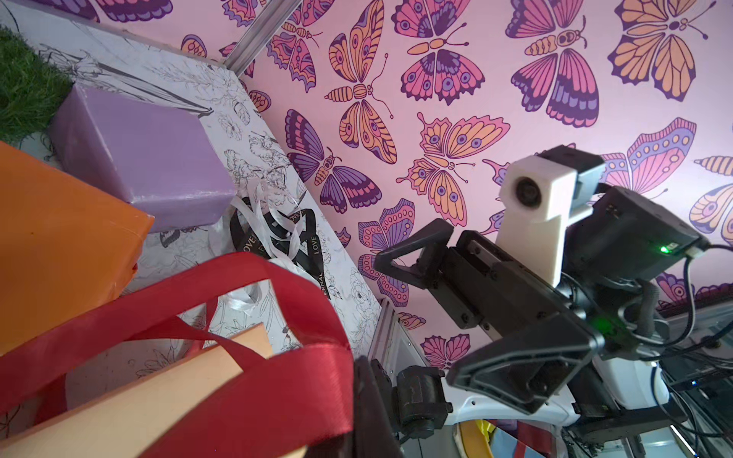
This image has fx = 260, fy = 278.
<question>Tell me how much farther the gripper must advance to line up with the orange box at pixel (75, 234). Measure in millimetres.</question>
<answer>Looks like 111 mm.</answer>
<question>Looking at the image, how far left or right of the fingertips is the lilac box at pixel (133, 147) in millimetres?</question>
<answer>Estimate: 232 mm left.</answer>
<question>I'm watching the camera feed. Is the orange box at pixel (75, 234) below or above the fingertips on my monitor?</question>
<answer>The orange box at pixel (75, 234) appears above the fingertips in the photo.</answer>
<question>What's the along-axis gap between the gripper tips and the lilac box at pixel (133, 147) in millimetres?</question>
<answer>About 213 mm, forward only.</answer>
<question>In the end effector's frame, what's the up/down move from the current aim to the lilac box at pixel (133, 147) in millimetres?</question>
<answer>Estimate: 34 mm up.</answer>
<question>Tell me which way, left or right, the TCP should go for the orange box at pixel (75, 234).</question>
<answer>Looks like left.</answer>
